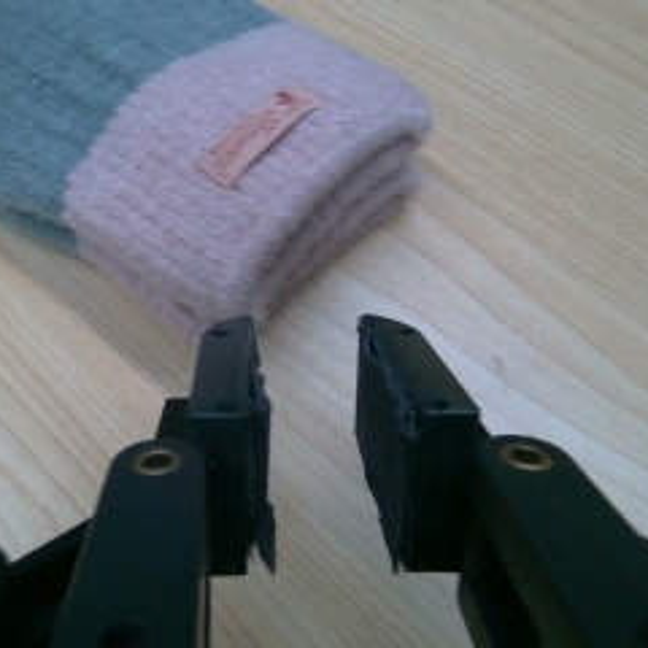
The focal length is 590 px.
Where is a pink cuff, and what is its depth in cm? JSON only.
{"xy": [255, 149], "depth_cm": 12.9}
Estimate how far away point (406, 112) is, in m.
0.137
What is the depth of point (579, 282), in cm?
16.0
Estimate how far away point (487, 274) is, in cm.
16.0
